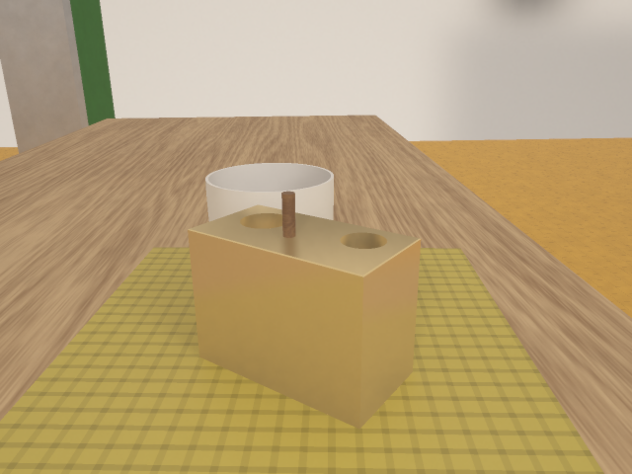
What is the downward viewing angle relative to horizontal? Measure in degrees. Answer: 20
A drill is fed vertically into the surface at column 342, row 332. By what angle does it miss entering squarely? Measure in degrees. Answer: 90
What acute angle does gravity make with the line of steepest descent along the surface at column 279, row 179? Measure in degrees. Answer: 1
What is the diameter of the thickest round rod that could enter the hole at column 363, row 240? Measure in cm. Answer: 2.3
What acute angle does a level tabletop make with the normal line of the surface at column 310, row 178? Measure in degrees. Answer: 0
